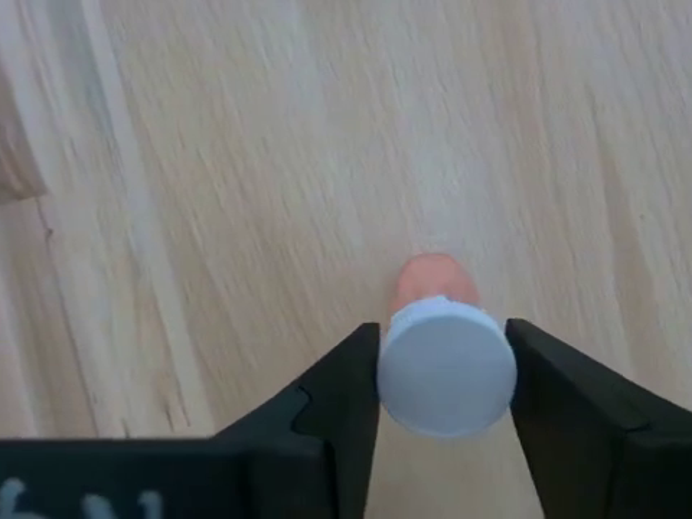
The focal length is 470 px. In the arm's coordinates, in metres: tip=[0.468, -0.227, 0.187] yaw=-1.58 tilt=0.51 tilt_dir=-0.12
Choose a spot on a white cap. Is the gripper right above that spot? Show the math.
White cap: at (446, 361)
Spot straight below the gripper: (442, 342)
Error right in the image ≈ -0.003 m
Error up in the image ≈ -0.003 m
Image right, in the arm's axes = (cos(yaw), sin(yaw)) = (cos(-1.58), sin(-1.58)) = (-0.009, -1.000)
Image up, in the arm's axes = (-sin(yaw), cos(yaw)) = (1.000, -0.009)
Move = error right * image right + error up * image up = -0.003 * (-0.009, -1.000) + (-0.003) * (1.000, -0.009) = (-0.003, 0.003) m
Target = tip + move = (0.468, -0.227) + (-0.003, 0.003) = (0.465, -0.224) m
Length of the move = sqrt((-0.003)^2 + 0.003^2) = 0.004 m
Lined up (within 0.02 m)? 0.004 < 0.02, so yes
